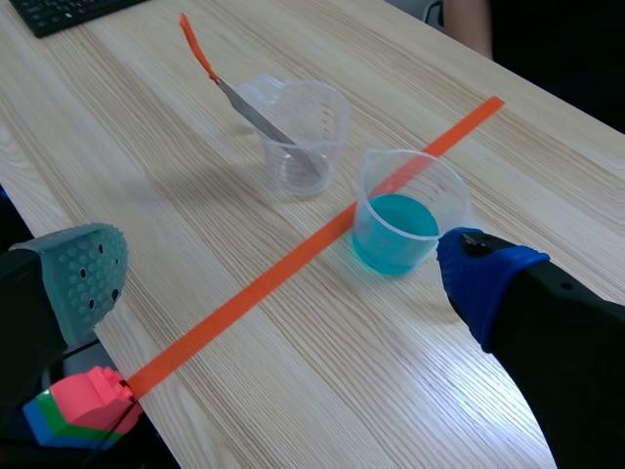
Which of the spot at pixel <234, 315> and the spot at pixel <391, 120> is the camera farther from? the spot at pixel <391, 120>
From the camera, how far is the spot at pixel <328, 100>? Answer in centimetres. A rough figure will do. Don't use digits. thirty-nine centimetres
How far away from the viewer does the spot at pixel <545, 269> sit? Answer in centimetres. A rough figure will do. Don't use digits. eight centimetres
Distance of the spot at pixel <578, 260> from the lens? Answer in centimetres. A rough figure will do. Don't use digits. thirty-nine centimetres
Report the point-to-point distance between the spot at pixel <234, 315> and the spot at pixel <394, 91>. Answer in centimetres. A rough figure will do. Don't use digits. thirty-six centimetres
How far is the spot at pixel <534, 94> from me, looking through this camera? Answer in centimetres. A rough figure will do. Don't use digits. fifty-one centimetres
